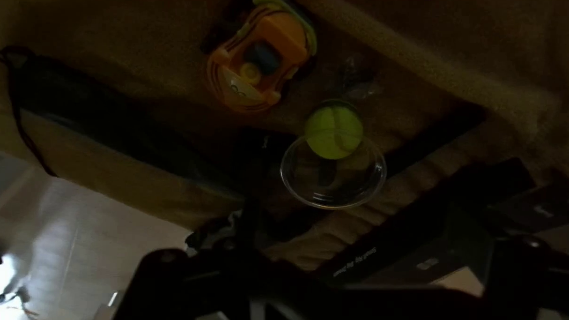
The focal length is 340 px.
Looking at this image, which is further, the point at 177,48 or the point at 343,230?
the point at 343,230

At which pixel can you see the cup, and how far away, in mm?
(334, 182), 456 mm

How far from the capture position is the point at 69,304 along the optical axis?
8.412 ft

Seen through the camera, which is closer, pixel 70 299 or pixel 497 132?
pixel 497 132

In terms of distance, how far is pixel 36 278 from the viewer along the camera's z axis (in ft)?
7.701

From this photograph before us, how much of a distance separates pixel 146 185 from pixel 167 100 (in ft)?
0.531

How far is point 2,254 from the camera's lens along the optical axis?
217.5 centimetres

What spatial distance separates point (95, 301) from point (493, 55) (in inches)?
113.79

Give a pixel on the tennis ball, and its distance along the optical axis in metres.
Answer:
(334,130), 0.348 metres

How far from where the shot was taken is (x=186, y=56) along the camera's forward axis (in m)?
0.361

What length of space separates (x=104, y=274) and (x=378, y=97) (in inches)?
93.61

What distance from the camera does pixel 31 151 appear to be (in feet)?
1.585

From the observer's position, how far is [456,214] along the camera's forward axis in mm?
150

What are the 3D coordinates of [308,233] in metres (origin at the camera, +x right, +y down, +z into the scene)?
(0.038, 0.114, 0.534)

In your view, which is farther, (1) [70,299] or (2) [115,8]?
(1) [70,299]

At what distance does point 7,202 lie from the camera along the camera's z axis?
1.777m

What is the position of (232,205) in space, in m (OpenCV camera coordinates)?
(-0.078, 0.068, 0.516)

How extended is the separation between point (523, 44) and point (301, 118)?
225mm

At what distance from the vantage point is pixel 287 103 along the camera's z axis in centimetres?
38.6
